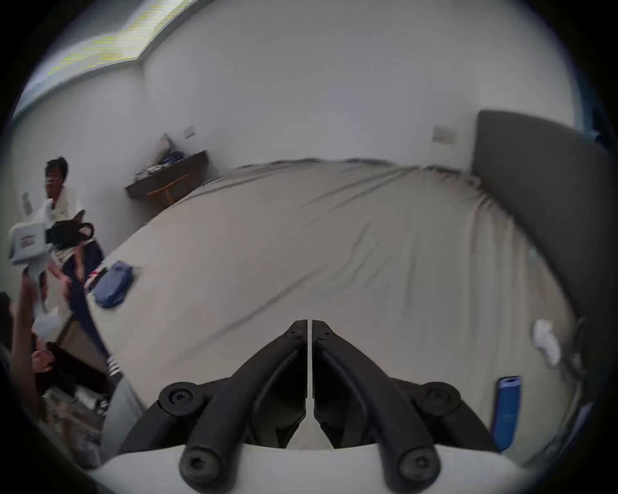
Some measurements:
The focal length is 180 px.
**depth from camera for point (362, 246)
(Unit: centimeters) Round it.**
Around 47 cm.

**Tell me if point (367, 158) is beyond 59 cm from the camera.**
Yes.

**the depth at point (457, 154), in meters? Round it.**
Around 0.88 m.

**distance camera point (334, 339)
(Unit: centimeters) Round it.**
Around 8 cm.

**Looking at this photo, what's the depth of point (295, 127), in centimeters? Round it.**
Around 115 cm.

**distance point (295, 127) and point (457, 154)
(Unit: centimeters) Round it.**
Around 118 cm.

